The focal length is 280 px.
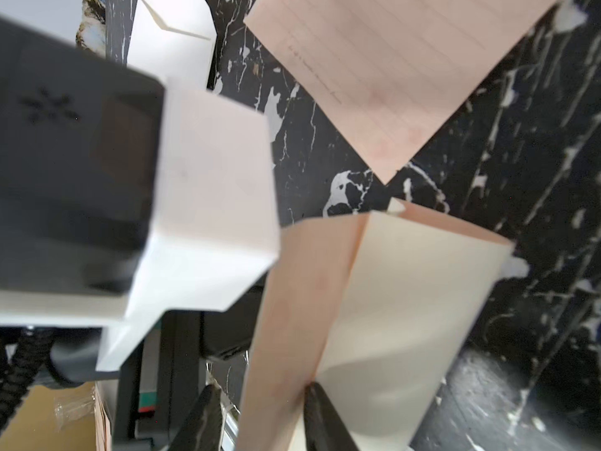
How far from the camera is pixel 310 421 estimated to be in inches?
2.88

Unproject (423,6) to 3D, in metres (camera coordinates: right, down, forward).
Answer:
(0.048, -0.082, 0.124)

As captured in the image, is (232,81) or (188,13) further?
(188,13)

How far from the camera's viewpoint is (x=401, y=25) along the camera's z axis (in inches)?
5.11

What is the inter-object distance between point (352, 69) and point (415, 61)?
0.099 ft

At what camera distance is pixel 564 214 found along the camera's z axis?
10.1 cm

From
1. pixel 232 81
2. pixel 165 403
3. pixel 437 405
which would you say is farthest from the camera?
pixel 232 81

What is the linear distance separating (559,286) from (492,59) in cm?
7.5

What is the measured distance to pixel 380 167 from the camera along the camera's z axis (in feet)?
0.456

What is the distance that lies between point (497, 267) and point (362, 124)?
8.0 centimetres

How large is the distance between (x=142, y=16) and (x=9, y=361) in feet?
1.213

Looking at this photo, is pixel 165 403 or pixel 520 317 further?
pixel 520 317

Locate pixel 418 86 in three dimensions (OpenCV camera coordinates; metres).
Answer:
(0.048, -0.054, 0.126)

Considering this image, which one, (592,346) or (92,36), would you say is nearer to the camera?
(592,346)

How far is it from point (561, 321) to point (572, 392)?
21 millimetres

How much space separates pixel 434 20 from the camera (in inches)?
4.78

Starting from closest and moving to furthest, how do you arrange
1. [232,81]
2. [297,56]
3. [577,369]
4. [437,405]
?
[577,369], [437,405], [297,56], [232,81]

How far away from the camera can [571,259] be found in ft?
0.328

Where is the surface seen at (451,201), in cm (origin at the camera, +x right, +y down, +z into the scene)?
(5.9, -0.8, 12.1)

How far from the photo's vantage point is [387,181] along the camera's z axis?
0.137 metres

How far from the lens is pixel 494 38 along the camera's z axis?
110 millimetres

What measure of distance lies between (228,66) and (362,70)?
12.3 cm

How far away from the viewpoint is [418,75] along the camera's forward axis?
4.97 inches
